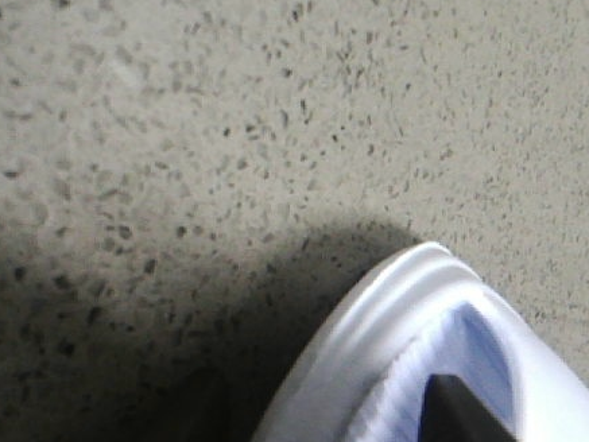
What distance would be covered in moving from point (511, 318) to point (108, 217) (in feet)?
0.29

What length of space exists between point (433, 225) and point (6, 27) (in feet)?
0.37

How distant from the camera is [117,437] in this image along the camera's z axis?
113 millimetres

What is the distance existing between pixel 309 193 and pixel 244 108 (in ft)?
0.08

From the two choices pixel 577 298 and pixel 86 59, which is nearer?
pixel 86 59

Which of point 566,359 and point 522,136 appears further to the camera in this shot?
point 566,359

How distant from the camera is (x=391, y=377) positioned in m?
0.12

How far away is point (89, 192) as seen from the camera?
10.5 centimetres

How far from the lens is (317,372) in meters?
0.12

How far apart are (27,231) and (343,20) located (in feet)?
0.26

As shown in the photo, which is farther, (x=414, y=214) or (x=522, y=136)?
(x=522, y=136)

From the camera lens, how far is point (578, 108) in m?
0.23

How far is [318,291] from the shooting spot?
0.14 metres

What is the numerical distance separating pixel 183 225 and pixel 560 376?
0.09m

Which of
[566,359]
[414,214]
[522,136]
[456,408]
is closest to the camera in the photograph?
[456,408]

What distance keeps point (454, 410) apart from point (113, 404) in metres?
0.06

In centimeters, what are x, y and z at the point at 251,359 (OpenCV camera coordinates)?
(-0.9, 2.8, 13.2)

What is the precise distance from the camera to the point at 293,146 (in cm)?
13.5

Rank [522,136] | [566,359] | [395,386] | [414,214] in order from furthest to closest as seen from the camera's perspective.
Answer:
1. [566,359]
2. [522,136]
3. [414,214]
4. [395,386]

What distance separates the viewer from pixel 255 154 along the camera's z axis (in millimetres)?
128

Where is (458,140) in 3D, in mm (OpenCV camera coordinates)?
(45, -22, 178)

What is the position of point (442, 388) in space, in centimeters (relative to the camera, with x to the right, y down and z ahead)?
(2.4, 2.7, 10.6)

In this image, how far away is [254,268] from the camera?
0.429 ft
